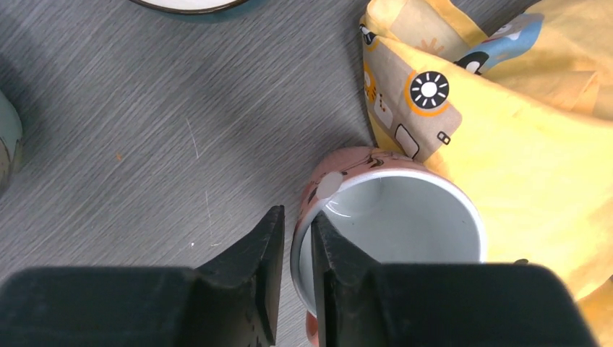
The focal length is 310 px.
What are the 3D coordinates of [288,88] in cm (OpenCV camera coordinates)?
(-0.9, -5.9, 20.7)

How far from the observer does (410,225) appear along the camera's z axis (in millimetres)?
183

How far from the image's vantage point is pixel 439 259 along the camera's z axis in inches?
6.14

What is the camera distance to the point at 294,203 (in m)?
0.23

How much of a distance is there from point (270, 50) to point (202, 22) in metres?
0.04

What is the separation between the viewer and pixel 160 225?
23.1cm

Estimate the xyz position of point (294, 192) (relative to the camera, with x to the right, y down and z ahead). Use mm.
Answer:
(-6, 11, 228)

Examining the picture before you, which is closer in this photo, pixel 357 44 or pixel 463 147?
pixel 463 147

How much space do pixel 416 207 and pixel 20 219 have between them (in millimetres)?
275

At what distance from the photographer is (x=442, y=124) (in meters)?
0.16

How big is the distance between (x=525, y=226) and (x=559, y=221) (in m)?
0.02

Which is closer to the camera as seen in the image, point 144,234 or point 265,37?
point 265,37

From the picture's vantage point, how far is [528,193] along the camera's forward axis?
161 mm

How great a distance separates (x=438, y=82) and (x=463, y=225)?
7.1 cm

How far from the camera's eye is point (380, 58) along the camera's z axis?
16.8 cm

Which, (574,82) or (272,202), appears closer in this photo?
(574,82)

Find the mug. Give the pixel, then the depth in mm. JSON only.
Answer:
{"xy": [398, 217], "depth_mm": 195}

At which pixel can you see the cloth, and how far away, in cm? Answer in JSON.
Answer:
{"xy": [520, 144], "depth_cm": 15.5}

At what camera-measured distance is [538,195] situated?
0.528 feet
